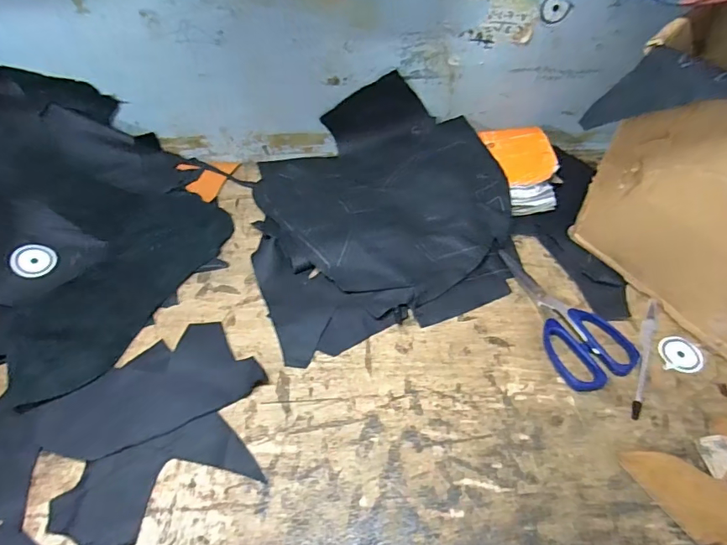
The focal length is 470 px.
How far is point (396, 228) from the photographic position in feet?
1.793

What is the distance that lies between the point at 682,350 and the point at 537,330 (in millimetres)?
143

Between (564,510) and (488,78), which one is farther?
(488,78)

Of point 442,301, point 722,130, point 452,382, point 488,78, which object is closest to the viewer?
point 722,130

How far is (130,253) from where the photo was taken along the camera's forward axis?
21.11 inches

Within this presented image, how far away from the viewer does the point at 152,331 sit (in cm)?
48.1

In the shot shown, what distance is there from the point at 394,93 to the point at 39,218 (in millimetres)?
451

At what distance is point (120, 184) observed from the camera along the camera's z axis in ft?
1.951

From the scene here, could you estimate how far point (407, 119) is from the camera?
2.098 ft

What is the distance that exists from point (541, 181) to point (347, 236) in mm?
253

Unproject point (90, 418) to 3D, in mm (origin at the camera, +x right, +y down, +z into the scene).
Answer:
(-243, 130, 419)

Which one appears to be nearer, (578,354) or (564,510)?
(564,510)

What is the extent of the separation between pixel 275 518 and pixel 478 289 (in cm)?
30.2

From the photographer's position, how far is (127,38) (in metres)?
0.544

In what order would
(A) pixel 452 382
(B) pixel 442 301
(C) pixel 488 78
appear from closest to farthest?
(A) pixel 452 382 → (B) pixel 442 301 → (C) pixel 488 78

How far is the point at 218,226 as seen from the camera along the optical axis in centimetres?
57.9

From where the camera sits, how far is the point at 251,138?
0.655 meters

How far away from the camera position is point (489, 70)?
0.597m

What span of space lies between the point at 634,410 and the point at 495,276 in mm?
185

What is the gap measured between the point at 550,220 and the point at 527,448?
29.4 cm

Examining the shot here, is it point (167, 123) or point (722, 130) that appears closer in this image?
point (722, 130)

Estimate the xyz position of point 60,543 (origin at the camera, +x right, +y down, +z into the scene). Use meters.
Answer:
(-0.230, 0.206, 0.358)

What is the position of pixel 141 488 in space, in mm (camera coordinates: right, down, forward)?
(-180, 175, 381)
